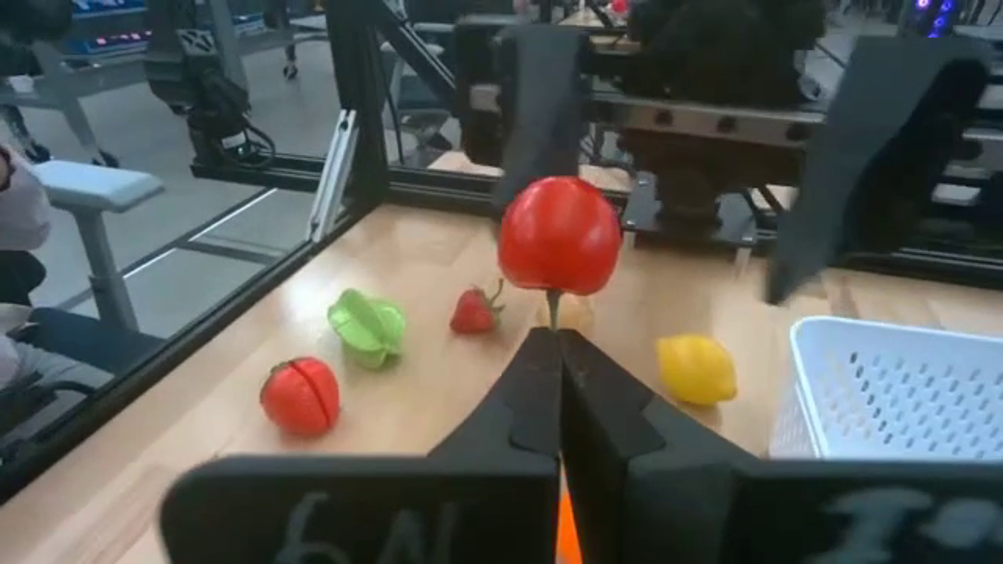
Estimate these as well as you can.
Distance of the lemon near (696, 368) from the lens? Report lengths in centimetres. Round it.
32

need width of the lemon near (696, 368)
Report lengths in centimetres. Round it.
5

